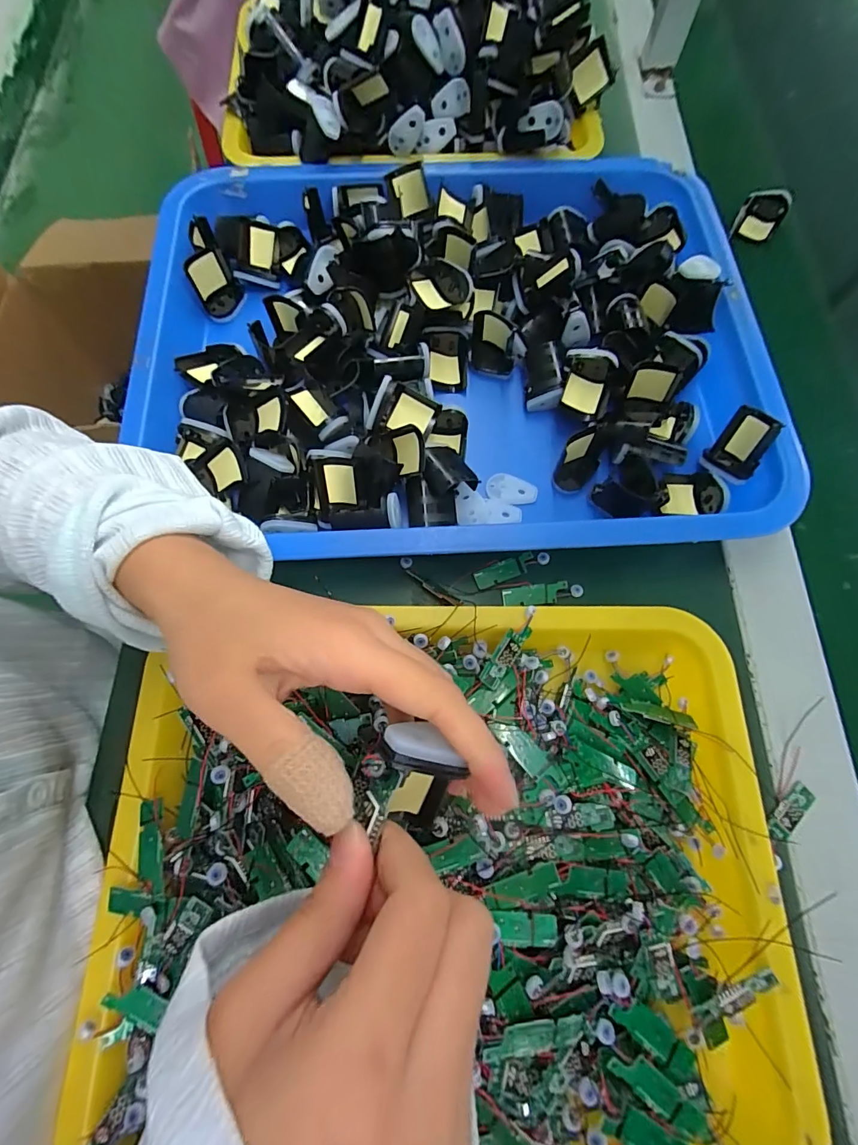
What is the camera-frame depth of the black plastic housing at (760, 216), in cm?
40.6
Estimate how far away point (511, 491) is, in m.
0.310
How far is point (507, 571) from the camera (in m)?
0.298
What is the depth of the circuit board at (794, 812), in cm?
25.3
